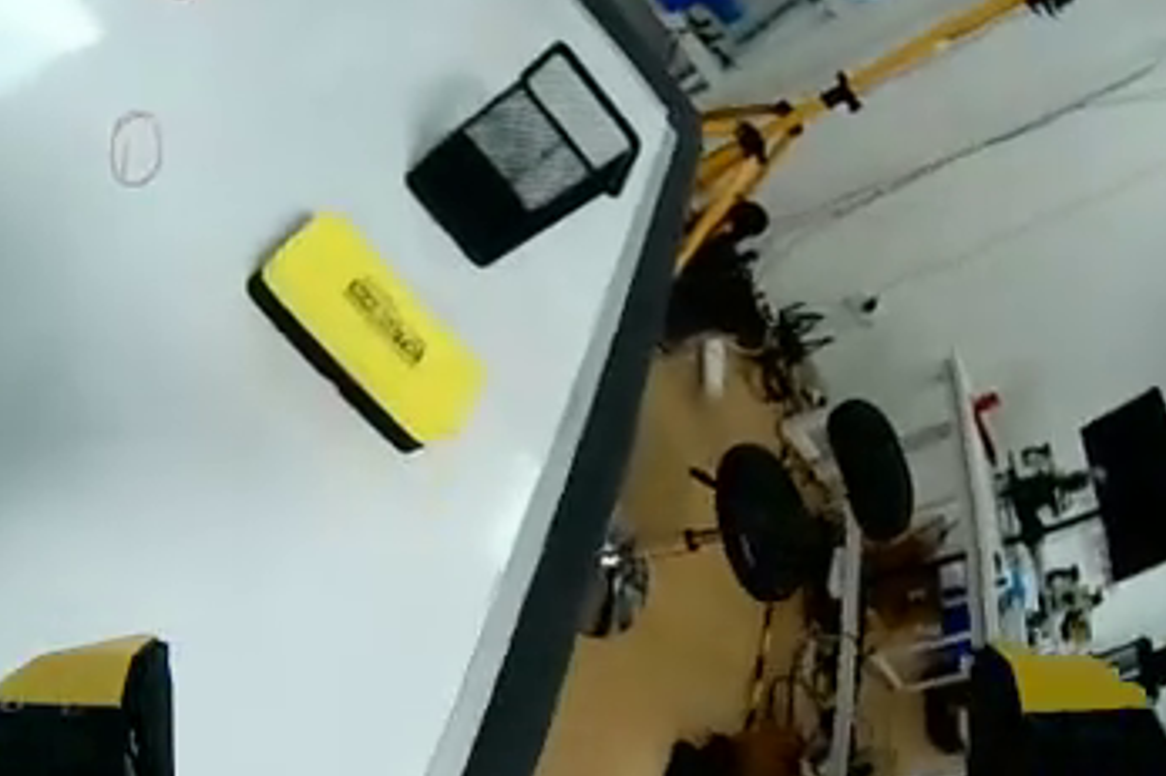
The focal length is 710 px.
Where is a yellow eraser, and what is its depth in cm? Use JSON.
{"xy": [327, 290], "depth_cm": 28.4}
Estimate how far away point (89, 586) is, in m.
0.187
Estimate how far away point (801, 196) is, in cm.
262.2
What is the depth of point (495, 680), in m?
0.306
